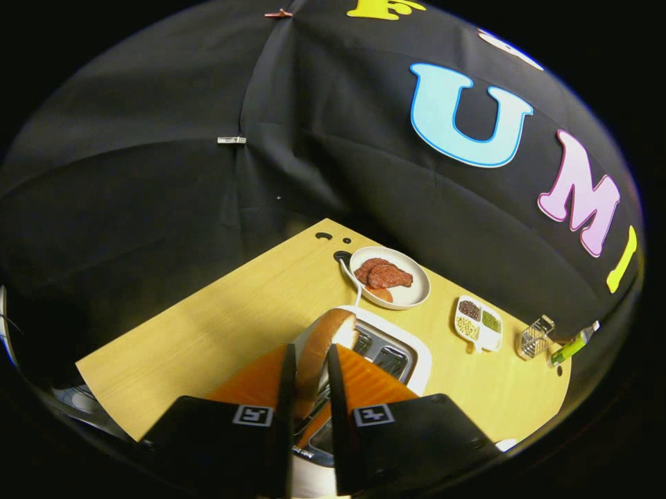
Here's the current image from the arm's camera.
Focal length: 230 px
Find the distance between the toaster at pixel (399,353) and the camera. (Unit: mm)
174 mm
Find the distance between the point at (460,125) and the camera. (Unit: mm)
404 mm
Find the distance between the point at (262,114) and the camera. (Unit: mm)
552 mm
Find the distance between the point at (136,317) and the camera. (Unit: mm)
496 mm
